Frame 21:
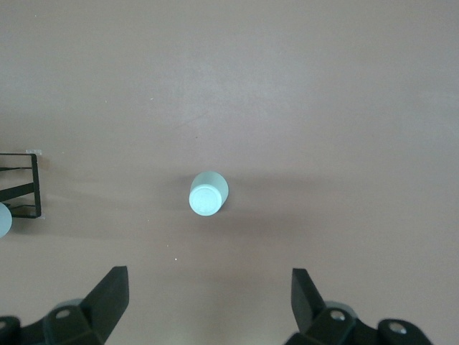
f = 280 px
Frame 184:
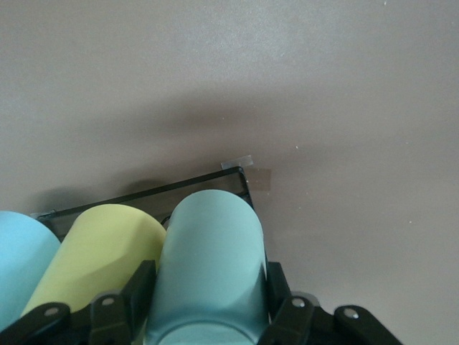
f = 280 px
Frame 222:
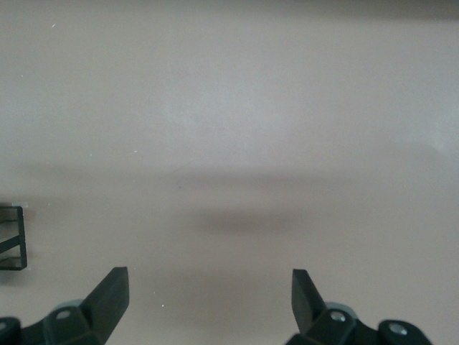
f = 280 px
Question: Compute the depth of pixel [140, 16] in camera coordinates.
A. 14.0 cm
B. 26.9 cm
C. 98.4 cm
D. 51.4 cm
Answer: D

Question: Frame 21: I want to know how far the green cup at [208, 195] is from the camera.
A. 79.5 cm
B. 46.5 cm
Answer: B

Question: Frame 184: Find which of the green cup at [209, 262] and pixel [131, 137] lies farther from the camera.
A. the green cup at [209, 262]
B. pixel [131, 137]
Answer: B

